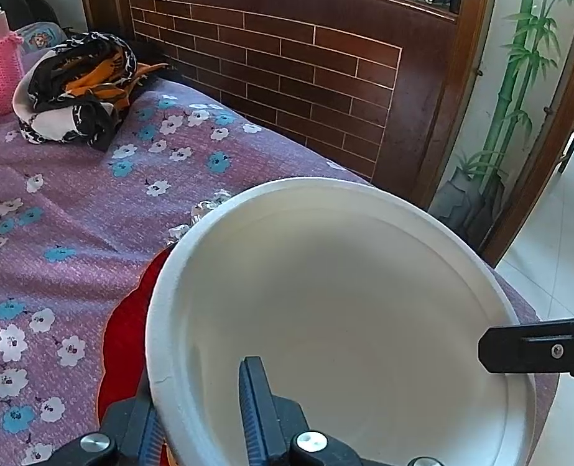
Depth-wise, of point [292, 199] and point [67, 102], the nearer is point [292, 199].
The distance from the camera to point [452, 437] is 0.134 meters.
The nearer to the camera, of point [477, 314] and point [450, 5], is point [477, 314].
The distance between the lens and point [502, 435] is 0.119 meters.
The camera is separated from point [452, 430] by 0.137 meters.
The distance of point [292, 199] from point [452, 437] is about 0.123 meters.
